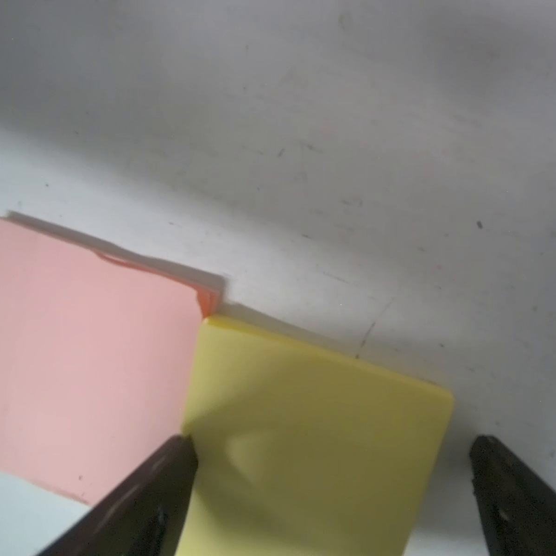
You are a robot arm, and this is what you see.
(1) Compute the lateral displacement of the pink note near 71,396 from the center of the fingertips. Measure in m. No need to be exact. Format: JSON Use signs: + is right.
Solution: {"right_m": -0.07}
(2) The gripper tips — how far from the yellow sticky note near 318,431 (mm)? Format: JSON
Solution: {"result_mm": 17}
